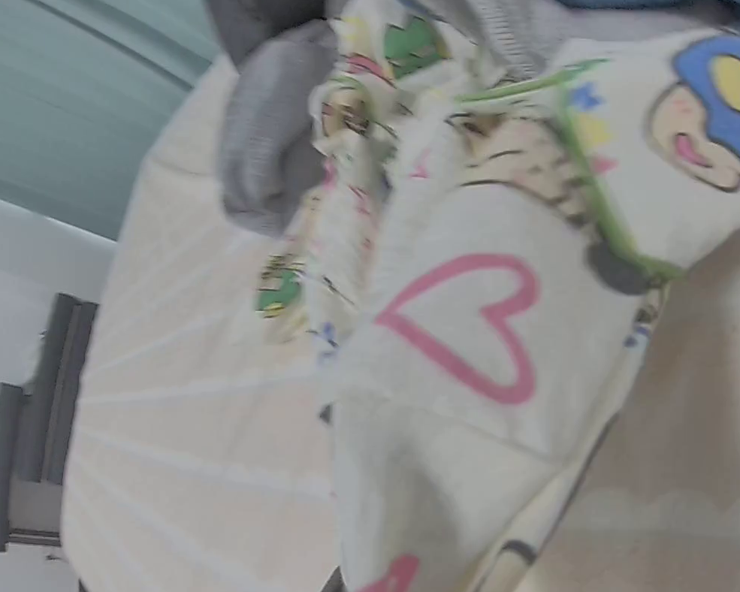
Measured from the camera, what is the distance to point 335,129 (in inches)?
8.38

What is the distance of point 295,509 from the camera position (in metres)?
0.205

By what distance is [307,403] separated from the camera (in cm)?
22.9

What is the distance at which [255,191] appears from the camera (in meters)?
0.231

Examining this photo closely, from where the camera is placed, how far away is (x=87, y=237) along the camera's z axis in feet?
7.830

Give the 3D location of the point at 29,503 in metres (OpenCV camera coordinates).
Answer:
(-2.245, 1.253, 1.772)

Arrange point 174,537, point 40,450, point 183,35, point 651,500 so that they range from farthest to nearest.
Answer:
point 40,450 → point 183,35 → point 174,537 → point 651,500

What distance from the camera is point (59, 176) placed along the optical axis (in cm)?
186.3

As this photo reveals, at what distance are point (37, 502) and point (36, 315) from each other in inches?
49.63

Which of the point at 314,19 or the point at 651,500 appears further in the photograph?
the point at 314,19

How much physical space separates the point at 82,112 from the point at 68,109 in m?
0.071

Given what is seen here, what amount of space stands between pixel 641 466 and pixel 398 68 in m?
0.218

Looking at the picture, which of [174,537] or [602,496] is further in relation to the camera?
[174,537]

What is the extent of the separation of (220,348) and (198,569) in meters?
0.198

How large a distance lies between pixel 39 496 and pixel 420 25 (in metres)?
3.093

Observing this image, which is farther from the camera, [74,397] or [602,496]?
[74,397]

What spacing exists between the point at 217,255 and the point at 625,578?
0.442m

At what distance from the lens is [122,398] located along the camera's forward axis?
0.577 meters

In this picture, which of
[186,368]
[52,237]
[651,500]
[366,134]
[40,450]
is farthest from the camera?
[52,237]

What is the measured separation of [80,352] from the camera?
2136mm

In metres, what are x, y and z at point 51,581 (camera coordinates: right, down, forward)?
(-2.144, 1.785, 1.655)

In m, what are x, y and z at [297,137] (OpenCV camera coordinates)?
(-0.042, -0.094, 0.223)

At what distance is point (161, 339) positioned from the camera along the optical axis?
0.490 metres
